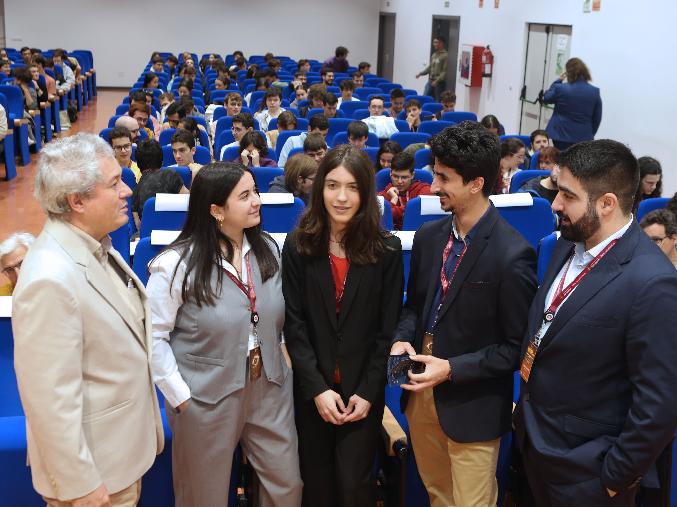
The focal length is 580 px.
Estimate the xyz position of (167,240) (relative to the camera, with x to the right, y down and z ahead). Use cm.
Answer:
(-74, -5, 250)

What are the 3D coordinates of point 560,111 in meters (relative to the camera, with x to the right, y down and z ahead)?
(2.66, -1.70, 6.89)

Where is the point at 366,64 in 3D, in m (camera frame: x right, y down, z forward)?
(0.62, -4.16, 12.74)

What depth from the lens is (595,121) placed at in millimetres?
6840

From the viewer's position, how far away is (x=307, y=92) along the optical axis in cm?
915

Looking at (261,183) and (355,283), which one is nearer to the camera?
(355,283)

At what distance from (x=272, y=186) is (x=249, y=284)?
7.49ft

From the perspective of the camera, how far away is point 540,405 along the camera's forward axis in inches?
62.0

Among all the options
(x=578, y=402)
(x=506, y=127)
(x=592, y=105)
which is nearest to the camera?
(x=578, y=402)

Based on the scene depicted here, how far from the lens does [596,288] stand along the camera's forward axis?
1460mm

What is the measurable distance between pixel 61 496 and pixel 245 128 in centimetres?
487

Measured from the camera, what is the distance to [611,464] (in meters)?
1.42

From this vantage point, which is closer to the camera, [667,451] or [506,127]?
[667,451]

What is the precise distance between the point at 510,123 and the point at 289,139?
5696 mm

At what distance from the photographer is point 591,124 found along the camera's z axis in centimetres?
683

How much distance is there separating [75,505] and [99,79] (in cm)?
1883

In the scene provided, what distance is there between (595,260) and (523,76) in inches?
349

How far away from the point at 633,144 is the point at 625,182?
5856mm

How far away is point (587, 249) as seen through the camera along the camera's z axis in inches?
62.0

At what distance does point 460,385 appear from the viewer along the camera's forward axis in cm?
171

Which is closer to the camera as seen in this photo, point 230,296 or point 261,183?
point 230,296

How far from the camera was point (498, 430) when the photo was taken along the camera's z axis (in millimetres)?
1716

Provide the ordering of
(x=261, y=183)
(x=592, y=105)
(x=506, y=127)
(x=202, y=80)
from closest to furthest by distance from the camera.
(x=261, y=183), (x=592, y=105), (x=506, y=127), (x=202, y=80)
